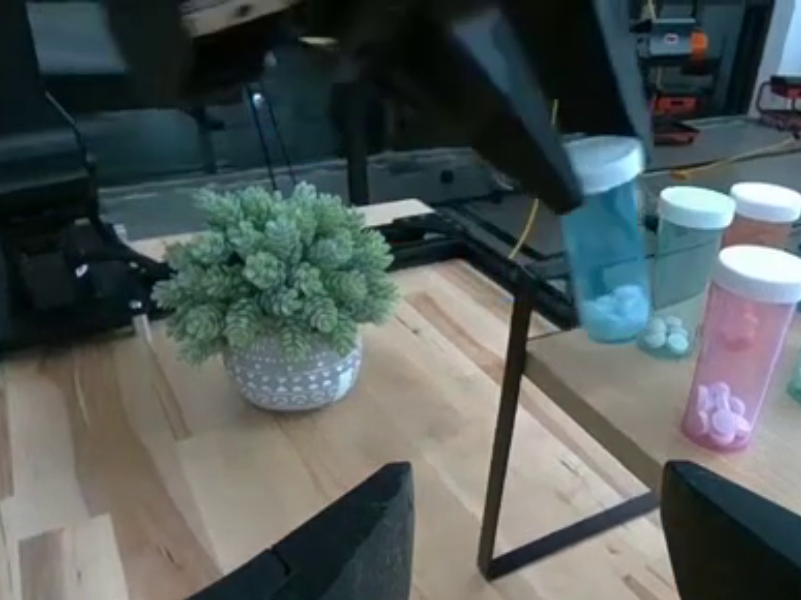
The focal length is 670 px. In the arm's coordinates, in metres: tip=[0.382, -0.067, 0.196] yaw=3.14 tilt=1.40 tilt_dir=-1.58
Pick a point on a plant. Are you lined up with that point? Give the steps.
Plant: at (280, 278)
Where the gripper would land if lowered vertically: below the picture
Gap right in the picture ~ -0.127 m
Gap up in the picture ~ 0.279 m
Picture right, in the arm's axes = (cos(yaw), sin(yaw)) = (cos(3.14), sin(3.14)) = (-1.000, 0.002)
Picture up, in the arm's axes = (-sin(yaw), cos(yaw)) = (-0.002, -1.000)
Move = gap right * picture right + gap up * picture up = -0.127 * (-1.000, 0.002) + 0.279 * (-0.002, -1.000) = (0.126, -0.279) m
Target = tip + move = (0.382, -0.067) + (0.126, -0.279) = (0.508, -0.346) m
Distance to move = sqrt(0.126**2 + (-0.279)**2) = 0.306 m
Lined up (within 0.02 m)? 0.306 >= 0.02, so no
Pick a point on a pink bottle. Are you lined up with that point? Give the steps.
Pink bottle: at (758, 276)
Where the gripper would land if lowered vertically: below the picture
Gap right in the picture ~ 0.063 m
Gap up in the picture ~ 0.084 m
Picture right, in the arm's axes = (cos(yaw), sin(yaw)) = (cos(3.14), sin(3.14)) = (-1.000, 0.002)
Picture up, in the arm's axes = (-sin(yaw), cos(yaw)) = (-0.002, -1.000)
Move = gap right * picture right + gap up * picture up = 0.063 * (-1.000, 0.002) + 0.084 * (-0.002, -1.000) = (-0.063, -0.084) m
Target = tip + move = (0.382, -0.067) + (-0.063, -0.084) = (0.319, -0.151) m
Distance to move = sqrt((-0.063)**2 + (-0.084)**2) = 0.105 m
Lined up (within 0.02 m)? 0.105 >= 0.02, so no
